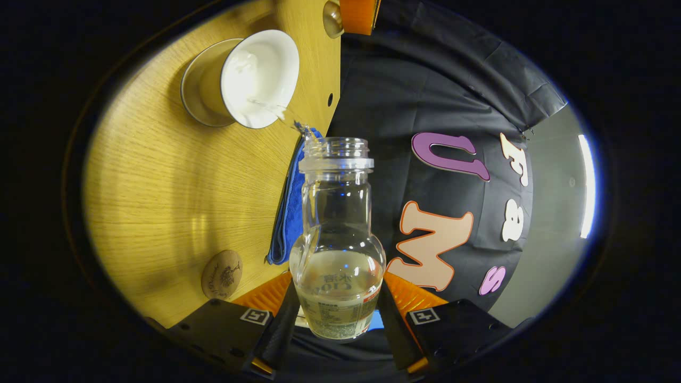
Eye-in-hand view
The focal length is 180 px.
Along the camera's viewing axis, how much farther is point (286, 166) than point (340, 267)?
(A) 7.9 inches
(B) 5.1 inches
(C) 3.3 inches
(A)
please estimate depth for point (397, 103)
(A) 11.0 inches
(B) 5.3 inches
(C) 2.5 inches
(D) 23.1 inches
(D)
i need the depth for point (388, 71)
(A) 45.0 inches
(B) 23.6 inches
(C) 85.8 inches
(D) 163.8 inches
(B)
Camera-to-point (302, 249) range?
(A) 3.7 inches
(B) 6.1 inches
(A)
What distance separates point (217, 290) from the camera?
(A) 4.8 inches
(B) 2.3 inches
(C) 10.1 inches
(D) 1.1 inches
(A)
